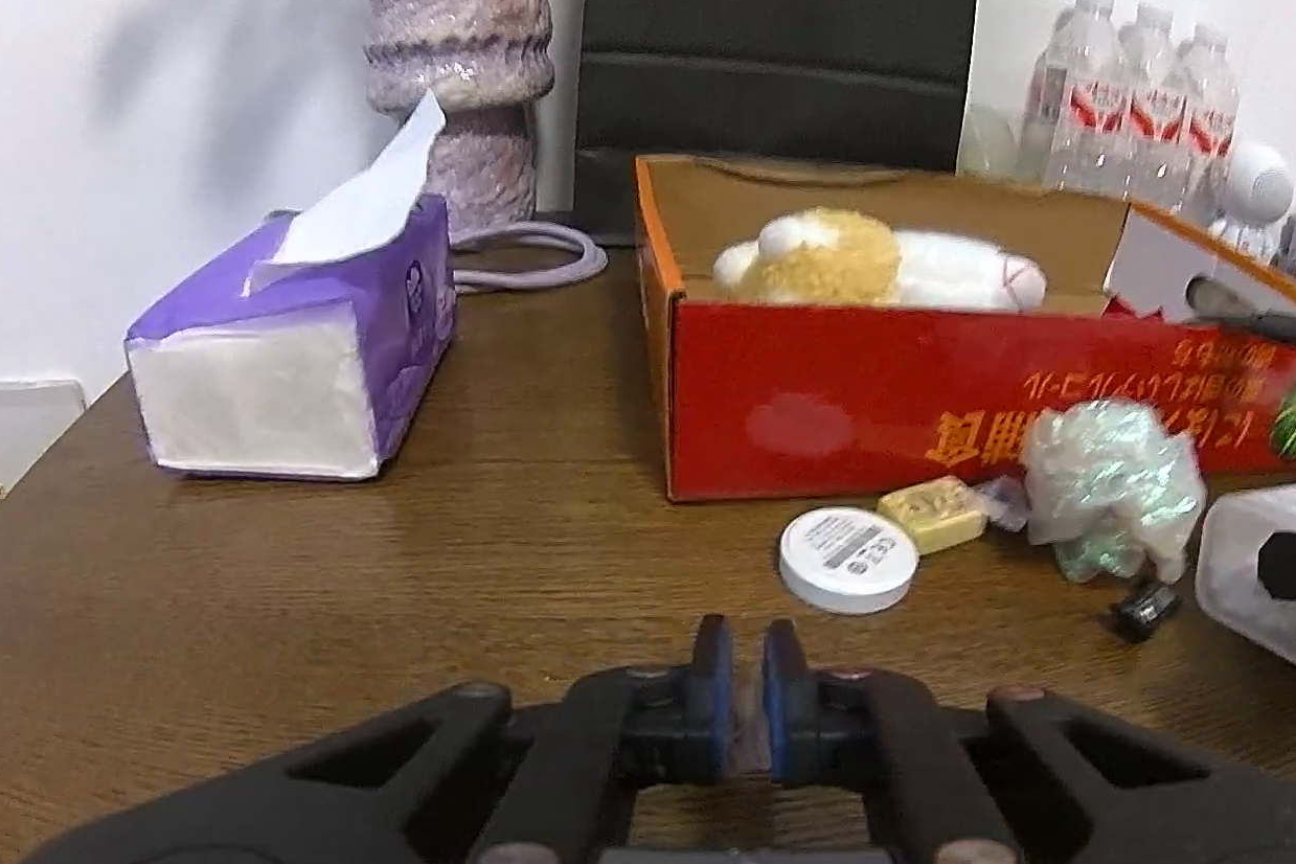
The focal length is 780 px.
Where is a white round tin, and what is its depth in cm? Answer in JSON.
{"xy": [848, 555], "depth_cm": 22.3}
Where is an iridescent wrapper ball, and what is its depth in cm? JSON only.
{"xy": [1113, 491], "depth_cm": 20.6}
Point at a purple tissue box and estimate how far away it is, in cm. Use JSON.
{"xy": [297, 360], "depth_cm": 22.1}
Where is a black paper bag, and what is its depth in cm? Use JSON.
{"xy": [778, 4], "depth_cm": 43.6}
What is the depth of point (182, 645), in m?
0.174
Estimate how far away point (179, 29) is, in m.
0.461
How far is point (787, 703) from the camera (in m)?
0.101
